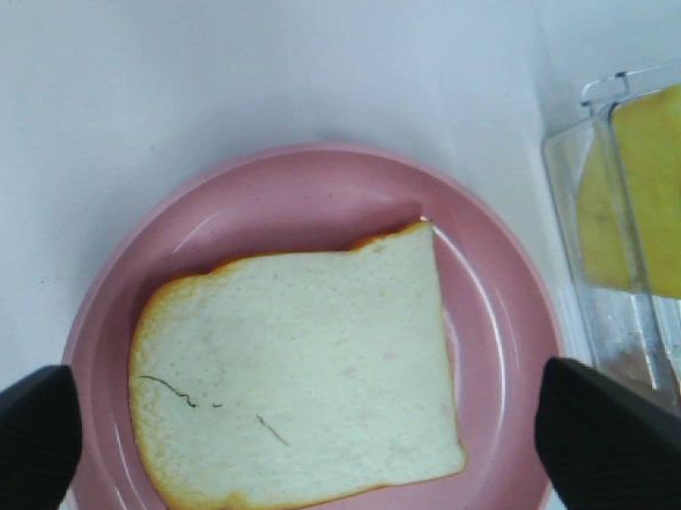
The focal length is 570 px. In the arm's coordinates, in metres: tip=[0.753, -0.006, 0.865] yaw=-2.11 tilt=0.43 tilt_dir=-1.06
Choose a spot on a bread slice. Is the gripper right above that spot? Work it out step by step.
Bread slice: pixel (291, 376)
Where the gripper would land: (243, 332)
Gap right in the picture ~ 0.020 m
Gap up in the picture ~ -0.018 m
Picture right, in the arm's axes = (cos(yaw), sin(yaw)) = (cos(-2.11), sin(-2.11)) = (-0.513, -0.858)
Picture up, in the arm's axes = (-sin(yaw), cos(yaw)) = (0.858, -0.513)
Move = gap right * picture right + gap up * picture up = 0.020 * (-0.513, -0.858) + (-0.018) * (0.858, -0.513) = (-0.026, -0.008) m
New position = tip + move = (0.753, -0.006) + (-0.026, -0.008) = (0.727, -0.014) m
Length of the move = sqrt((-0.026)**2 + (-0.008)**2) = 0.027 m
Lined up (within 0.02 m)? 0.027 >= 0.02, so no
